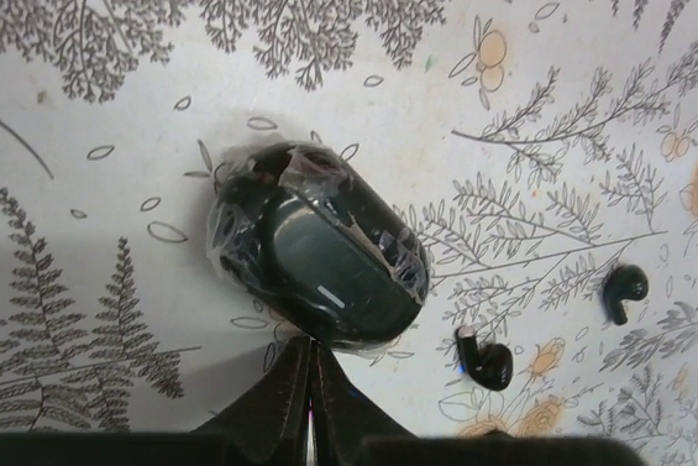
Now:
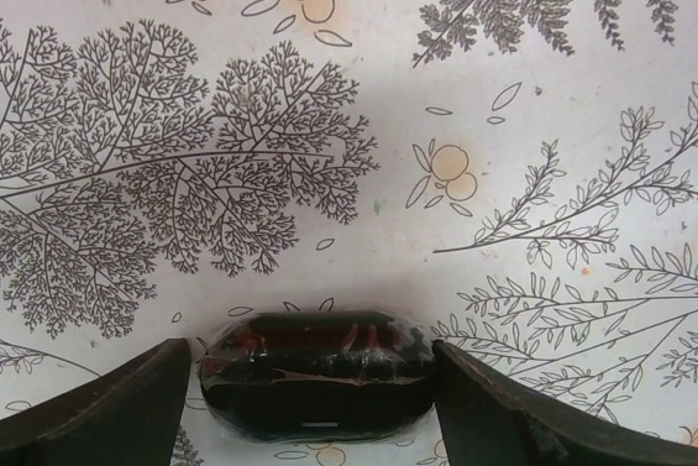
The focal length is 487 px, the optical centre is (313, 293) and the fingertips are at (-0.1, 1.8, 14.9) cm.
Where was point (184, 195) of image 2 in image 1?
out of view
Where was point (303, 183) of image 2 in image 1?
[380, 2]
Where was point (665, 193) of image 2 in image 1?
[593, 147]
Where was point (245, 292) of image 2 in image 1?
[277, 102]
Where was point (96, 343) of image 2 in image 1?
[49, 98]
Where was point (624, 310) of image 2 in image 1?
[542, 237]
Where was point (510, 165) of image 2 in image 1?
[527, 75]
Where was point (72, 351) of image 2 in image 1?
out of view
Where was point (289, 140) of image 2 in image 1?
out of view
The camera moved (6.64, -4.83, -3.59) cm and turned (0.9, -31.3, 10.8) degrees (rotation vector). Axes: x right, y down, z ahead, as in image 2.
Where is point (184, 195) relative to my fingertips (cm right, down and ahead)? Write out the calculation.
In image 1: out of view, so can't triangulate
Depth by eye: about 13.6 cm
Right of the camera = (x - centre x) * depth / focal length = (184 - 313) * 13.6 / 487 = -3.6 cm
Down from the camera = (y - centre y) * depth / focal length = (195 - 293) * 13.6 / 487 = -2.7 cm
Offset = (right, down, depth) - fingertips = (-3.6, -2.7, 13.6) - (-0.1, 1.8, 14.9) = (-3.5, -4.5, -1.3) cm
Between the fingers? no
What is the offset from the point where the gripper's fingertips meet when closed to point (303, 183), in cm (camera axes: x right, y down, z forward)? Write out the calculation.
In image 1: (380, 2)
Lens distortion: small
With the camera's turn undone = (380, 2) rotated by (-0.9, 31.3, -10.8) degrees = (626, -90)
Shift in x = 626 - 303 = 323 px
Pixels from centre = 626 - 313 = 313 px
Depth = (focal length * move right - pixels from centre * move ahead) / shift = (487 * 6.64 - 313 * (-3.59)) / 323 = (3233.68 - (-1123.67)) / 323 = 4357.35 / 323 = 13.5 cm
Right of the camera = (x - centre x) * depth / focal length = (303 - 313) * 13.5 / 487 = -0.3 cm
Down from the camera = (y - centre y) * depth / focal length = (183 - 293) * 13.5 / 487 = -3.0 cm
Offset = (right, down, depth) - fingertips = (-0.3, -3.0, 13.5) - (-0.1, 1.8, 14.9) = (-0.2, -4.8, -1.4) cm
Between the fingers? no
